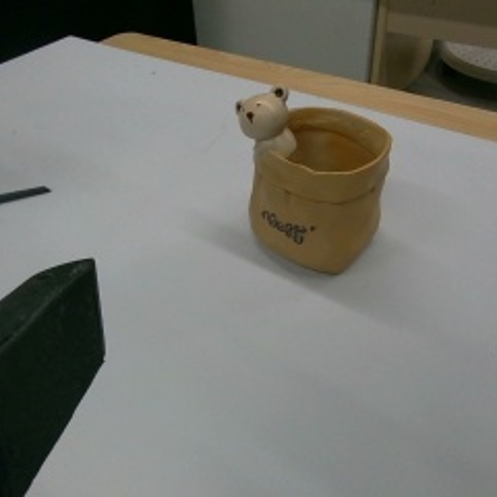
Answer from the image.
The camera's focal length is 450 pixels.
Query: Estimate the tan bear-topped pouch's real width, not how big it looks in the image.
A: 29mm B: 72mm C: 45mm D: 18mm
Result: B
